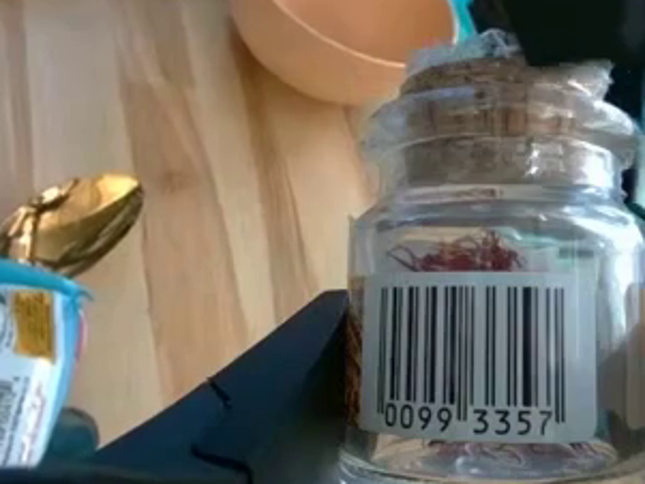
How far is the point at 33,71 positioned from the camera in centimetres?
37.7

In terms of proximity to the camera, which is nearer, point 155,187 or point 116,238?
point 116,238

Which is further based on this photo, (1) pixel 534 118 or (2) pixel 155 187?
(2) pixel 155 187

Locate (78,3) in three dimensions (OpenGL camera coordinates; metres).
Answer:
(-0.137, 0.136, -0.416)

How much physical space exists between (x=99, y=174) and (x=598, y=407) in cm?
32.0

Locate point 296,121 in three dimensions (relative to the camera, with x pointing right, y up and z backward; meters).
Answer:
(-0.014, 0.076, -0.440)

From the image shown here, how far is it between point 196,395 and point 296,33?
0.332 meters

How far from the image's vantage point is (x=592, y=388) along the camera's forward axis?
0.245 ft

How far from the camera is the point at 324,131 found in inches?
17.52

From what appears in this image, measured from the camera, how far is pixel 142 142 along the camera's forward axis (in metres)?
0.381

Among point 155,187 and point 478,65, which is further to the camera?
point 155,187

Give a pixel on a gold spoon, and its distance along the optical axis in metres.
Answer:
(65, 223), 0.313 metres

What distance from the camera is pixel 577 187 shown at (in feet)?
0.262

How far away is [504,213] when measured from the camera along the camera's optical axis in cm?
7.8

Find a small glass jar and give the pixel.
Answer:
[500, 320]

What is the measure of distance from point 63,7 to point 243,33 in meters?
0.098

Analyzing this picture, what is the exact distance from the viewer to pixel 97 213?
1.033 ft

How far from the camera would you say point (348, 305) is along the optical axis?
0.318 ft
